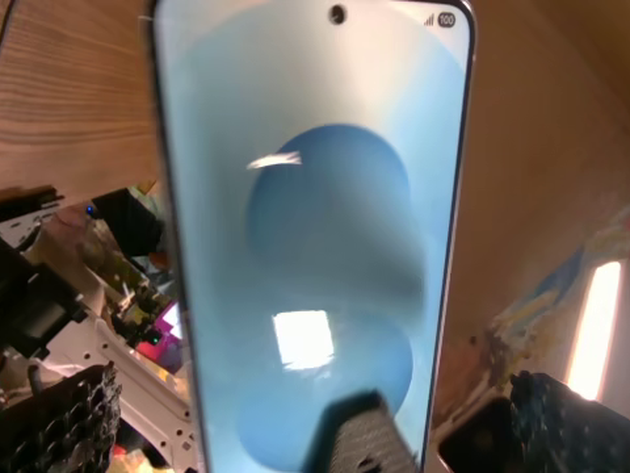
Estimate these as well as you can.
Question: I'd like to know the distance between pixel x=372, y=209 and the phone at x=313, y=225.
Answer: Roughly 1.5 cm.

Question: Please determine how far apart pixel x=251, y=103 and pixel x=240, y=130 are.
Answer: Roughly 0.5 cm.

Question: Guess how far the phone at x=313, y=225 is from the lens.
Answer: Roughly 9.3 cm.

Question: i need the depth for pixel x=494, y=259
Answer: Roughly 95.7 cm.

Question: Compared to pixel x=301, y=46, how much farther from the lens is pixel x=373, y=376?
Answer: Roughly 3.5 cm.

